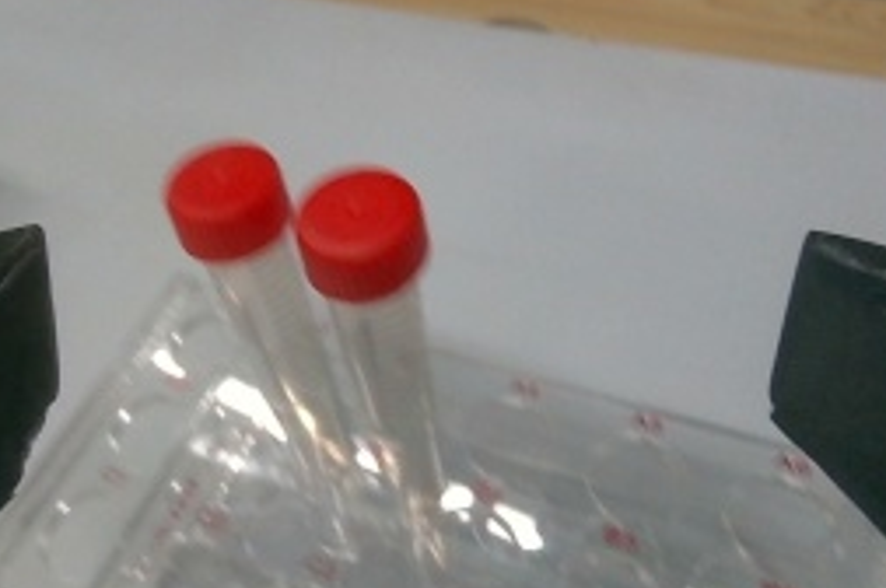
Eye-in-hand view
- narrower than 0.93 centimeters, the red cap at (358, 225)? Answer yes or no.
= no
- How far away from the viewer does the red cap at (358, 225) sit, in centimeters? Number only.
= 11.7
